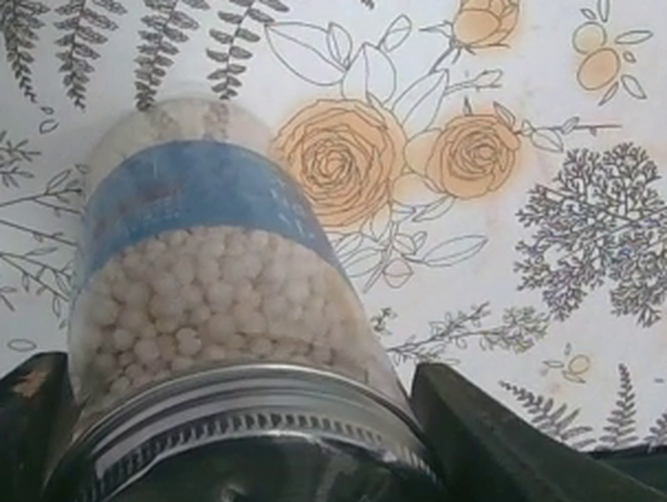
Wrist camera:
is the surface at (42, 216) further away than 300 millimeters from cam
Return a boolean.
False

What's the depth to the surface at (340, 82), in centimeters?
Estimated at 24 centimeters.

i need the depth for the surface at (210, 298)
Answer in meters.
The camera is 0.13 meters from the surface at (210, 298).

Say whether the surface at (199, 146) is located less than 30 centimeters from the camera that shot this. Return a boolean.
True

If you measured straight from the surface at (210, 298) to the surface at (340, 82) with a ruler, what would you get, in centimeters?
Just about 12 centimeters.

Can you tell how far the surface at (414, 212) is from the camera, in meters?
Roughly 0.26 meters.

